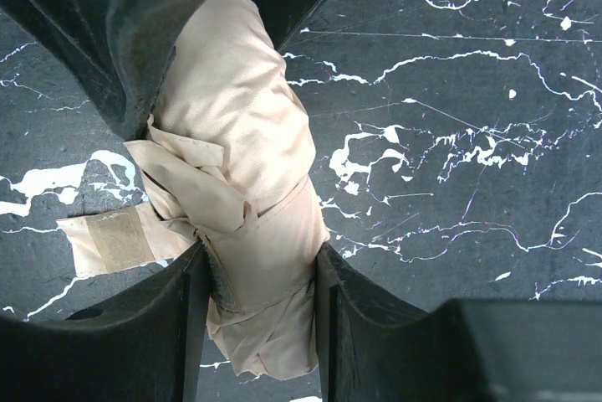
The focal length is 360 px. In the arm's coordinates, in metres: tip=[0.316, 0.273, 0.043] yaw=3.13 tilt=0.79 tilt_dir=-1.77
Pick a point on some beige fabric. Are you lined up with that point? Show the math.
Beige fabric: pixel (225, 158)
Spot straight below the gripper: (262, 247)
Offset right in the picture ~ -0.015 m
Offset up in the picture ~ 0.036 m
Picture right, in the arm's axes = (cos(yaw), sin(yaw)) = (cos(3.13), sin(3.13)) = (-1.000, 0.012)
Picture up, in the arm's axes = (-sin(yaw), cos(yaw)) = (-0.012, -1.000)
Move = offset right * picture right + offset up * picture up = -0.015 * (-1.000, 0.012) + 0.036 * (-0.012, -1.000) = (0.015, -0.036) m
Goal = tip + move = (0.316, 0.273) + (0.015, -0.036) = (0.331, 0.237) m
Length of the move = sqrt(0.015**2 + (-0.036)**2) = 0.039 m
Lined up (within 0.02 m)? 0.039 >= 0.02, so no
